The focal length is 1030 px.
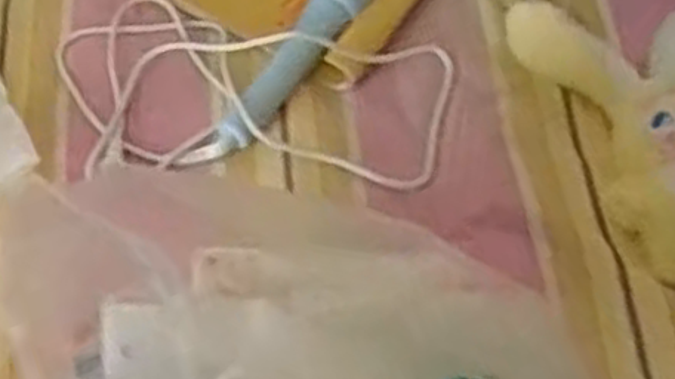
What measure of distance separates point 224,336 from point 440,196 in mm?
296

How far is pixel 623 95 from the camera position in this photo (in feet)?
2.77

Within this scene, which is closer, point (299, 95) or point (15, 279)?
point (15, 279)

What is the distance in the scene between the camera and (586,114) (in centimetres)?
85.5

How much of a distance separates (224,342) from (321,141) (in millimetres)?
297

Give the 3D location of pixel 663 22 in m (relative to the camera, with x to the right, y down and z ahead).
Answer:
(0.294, -0.150, 0.937)

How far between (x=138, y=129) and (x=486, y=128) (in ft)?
0.97

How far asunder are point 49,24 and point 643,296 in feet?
1.81

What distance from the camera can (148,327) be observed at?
1.979 ft

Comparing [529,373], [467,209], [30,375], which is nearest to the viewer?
[529,373]

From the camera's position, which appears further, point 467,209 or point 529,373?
point 467,209

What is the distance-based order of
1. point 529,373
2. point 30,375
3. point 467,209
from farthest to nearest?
point 467,209 > point 30,375 > point 529,373

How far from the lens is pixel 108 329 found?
60.7 cm

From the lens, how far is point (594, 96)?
85.9 cm

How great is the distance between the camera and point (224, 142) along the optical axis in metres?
0.86

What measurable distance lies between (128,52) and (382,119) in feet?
0.78

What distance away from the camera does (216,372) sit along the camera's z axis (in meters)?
0.60

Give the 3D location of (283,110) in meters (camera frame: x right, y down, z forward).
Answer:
(-0.046, -0.068, 0.878)

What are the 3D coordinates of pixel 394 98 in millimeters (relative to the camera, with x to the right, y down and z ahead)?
(49, -79, 892)

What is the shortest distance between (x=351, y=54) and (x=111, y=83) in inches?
8.35

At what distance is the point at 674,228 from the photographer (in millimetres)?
786

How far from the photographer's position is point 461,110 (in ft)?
2.93
